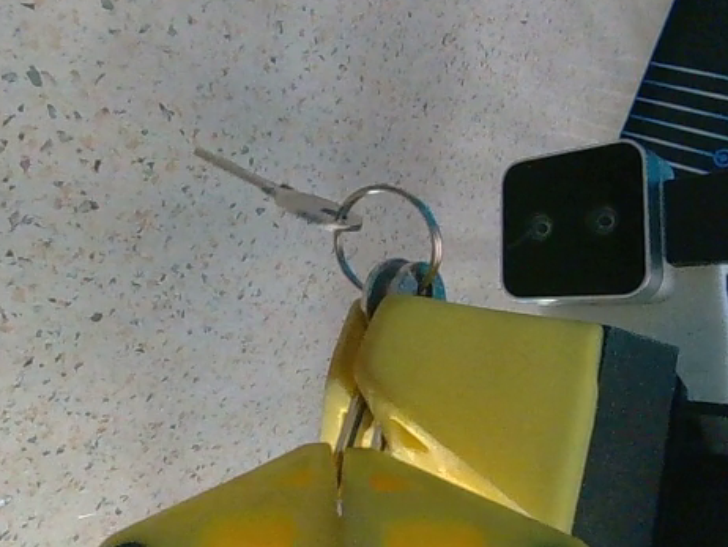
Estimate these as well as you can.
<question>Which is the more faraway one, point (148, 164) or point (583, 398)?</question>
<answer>point (148, 164)</answer>
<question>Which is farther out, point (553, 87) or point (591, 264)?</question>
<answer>point (553, 87)</answer>
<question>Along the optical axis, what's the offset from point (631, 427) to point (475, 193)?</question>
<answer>27.8 cm</answer>
